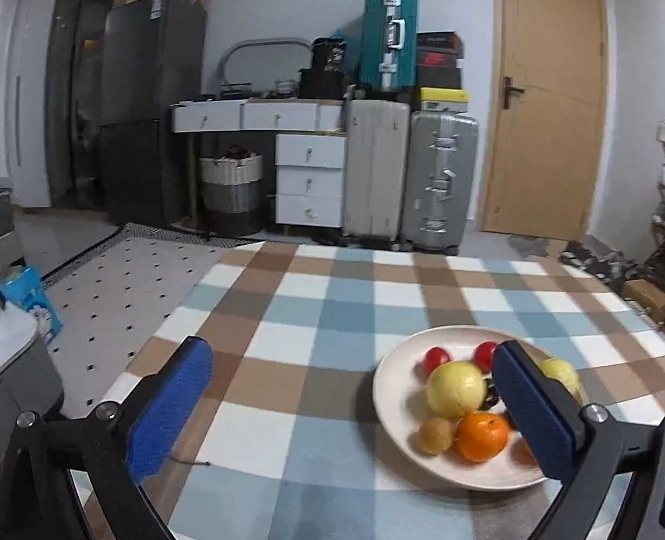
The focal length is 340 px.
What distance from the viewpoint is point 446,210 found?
5.712ft

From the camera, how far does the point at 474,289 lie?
47.8cm

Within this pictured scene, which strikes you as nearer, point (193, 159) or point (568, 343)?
point (568, 343)

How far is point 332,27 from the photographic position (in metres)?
1.896

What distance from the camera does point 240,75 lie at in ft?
7.004

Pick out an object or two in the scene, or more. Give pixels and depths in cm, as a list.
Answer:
- plate (393, 391): 27.6 cm

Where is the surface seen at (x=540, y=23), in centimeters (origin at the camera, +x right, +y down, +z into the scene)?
(155.2, -182.8, 162.5)

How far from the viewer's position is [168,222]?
2.143m

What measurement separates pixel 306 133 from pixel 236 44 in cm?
113.6

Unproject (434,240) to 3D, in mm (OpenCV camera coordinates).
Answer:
(573, -165, 1820)

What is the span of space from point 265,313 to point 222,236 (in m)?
1.765

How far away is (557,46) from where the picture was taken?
168.2 centimetres

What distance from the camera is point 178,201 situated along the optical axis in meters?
2.201

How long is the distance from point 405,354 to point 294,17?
2478 mm

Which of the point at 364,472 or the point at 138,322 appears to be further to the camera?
the point at 138,322

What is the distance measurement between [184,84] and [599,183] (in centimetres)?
341.7

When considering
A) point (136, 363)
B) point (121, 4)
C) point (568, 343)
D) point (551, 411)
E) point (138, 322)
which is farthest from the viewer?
point (121, 4)

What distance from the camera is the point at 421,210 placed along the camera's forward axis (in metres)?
1.769
